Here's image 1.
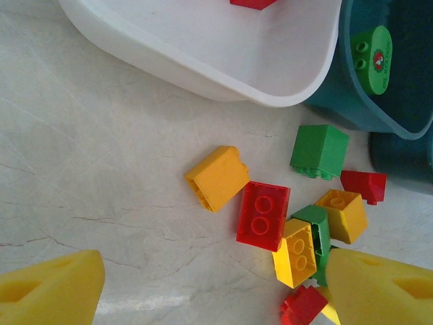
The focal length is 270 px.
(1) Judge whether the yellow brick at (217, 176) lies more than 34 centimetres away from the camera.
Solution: nope
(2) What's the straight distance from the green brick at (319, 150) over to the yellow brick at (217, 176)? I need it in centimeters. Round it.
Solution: 9
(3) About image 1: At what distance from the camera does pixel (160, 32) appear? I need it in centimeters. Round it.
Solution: 17
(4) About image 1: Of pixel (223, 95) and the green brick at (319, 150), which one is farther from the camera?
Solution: green brick at (319, 150)
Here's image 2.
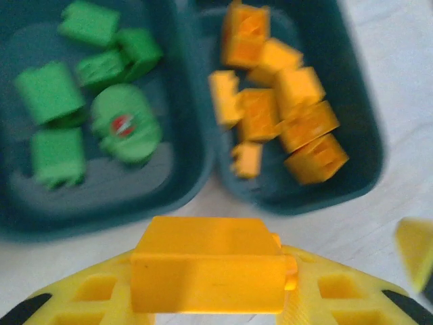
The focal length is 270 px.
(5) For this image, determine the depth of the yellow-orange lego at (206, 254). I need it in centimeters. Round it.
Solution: 7
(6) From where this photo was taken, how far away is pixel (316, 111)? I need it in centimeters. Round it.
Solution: 28
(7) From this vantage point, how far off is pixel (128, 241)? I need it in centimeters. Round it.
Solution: 23
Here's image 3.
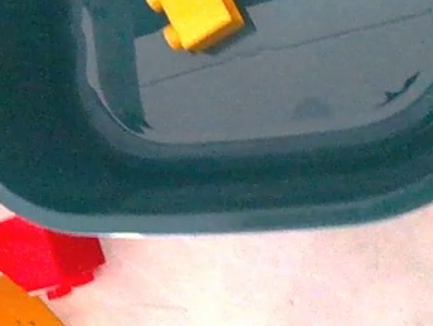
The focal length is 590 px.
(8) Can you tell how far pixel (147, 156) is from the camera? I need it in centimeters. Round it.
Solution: 21
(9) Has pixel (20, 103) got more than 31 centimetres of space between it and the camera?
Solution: nope
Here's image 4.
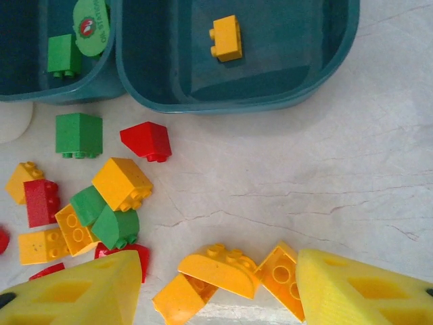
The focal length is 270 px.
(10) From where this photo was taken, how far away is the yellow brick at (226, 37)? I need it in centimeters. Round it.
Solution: 22
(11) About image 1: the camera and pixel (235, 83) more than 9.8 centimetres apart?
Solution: yep
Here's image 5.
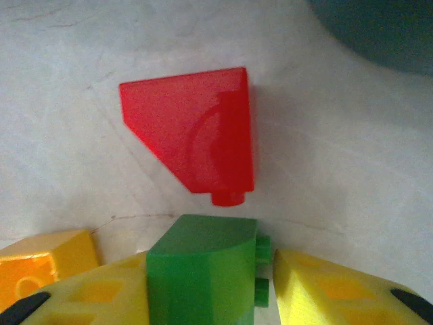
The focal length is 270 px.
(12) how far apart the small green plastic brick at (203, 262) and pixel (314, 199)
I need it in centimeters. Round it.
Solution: 4
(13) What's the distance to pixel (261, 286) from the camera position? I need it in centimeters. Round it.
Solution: 9
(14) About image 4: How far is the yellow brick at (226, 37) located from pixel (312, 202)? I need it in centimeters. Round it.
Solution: 15
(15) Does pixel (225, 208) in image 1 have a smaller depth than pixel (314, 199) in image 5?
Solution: nope
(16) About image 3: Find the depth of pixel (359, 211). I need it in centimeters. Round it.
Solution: 13
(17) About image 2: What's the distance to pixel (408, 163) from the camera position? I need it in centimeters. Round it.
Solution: 34
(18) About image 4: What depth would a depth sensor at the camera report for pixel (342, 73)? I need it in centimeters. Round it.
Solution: 21
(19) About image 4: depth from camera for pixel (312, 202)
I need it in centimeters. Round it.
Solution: 21
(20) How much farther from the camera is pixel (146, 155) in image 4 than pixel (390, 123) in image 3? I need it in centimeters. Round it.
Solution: 4
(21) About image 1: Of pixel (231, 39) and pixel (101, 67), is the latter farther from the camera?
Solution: nope
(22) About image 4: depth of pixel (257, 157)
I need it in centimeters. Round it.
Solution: 23
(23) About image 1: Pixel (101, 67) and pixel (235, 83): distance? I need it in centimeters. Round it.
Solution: 8
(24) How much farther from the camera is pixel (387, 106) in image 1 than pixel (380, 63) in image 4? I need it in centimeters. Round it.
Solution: 8
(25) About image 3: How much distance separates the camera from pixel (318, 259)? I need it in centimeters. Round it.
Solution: 20
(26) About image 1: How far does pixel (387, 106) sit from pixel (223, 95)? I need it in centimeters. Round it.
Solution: 21
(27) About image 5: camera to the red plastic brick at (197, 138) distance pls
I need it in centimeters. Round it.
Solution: 6
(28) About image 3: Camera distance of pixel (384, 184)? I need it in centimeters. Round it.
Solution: 14
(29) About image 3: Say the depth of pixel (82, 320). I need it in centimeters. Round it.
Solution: 24
